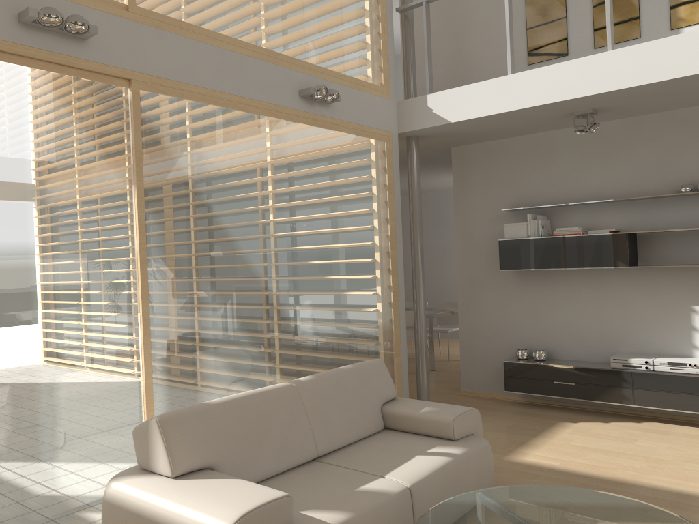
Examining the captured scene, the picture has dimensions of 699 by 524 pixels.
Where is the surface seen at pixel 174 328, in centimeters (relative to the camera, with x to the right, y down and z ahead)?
(-109, 41, 376)

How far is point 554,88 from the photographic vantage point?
4784 millimetres

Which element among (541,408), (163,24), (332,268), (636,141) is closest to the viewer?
(163,24)

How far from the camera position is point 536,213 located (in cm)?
603

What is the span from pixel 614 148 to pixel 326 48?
278 cm

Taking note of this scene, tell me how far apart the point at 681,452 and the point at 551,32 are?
12.9 ft

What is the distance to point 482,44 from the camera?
6348 mm

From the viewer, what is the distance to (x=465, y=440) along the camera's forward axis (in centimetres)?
361

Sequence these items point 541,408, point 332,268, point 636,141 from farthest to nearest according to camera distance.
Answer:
point 541,408 > point 636,141 > point 332,268

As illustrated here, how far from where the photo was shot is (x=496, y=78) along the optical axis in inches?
200

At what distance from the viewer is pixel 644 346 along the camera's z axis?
17.9 ft

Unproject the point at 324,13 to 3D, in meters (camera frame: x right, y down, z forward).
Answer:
(-0.20, -2.03, 4.96)

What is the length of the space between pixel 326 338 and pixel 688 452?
283 cm

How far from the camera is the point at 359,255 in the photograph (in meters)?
5.23

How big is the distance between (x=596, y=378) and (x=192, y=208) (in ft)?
12.6

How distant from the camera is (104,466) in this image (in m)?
3.41

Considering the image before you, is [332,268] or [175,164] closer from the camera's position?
[175,164]

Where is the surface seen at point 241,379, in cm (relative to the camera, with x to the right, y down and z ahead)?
(-74, 81, 417)

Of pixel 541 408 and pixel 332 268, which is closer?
pixel 332 268

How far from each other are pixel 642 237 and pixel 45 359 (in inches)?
191

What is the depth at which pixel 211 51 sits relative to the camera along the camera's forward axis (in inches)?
159

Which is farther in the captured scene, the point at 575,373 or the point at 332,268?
the point at 575,373

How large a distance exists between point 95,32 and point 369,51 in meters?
2.73
